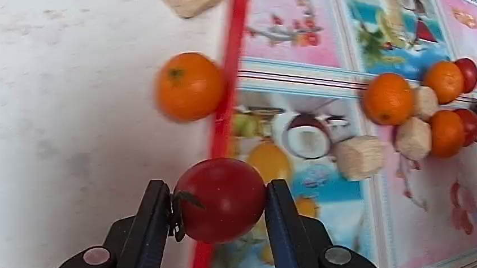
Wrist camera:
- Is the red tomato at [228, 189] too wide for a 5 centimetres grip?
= No.
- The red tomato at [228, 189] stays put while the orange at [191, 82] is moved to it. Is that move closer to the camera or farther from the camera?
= closer
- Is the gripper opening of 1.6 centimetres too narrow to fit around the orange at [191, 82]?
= Yes.
